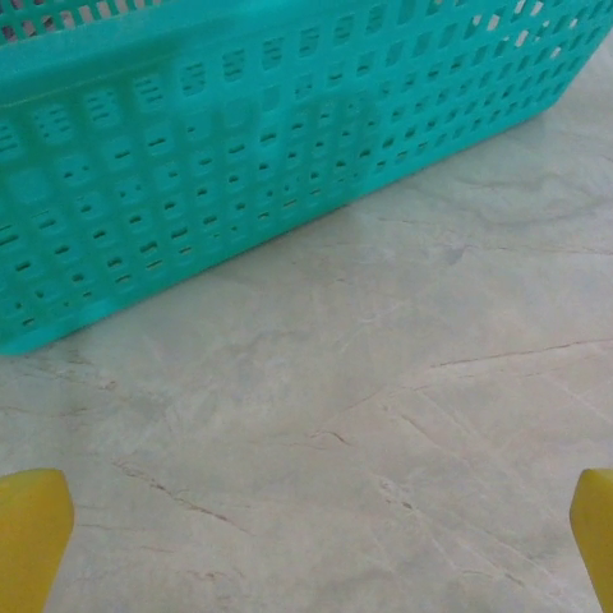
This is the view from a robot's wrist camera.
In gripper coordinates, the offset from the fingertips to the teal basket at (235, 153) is 1 inch left, 2 inches up and 3 inches forward.
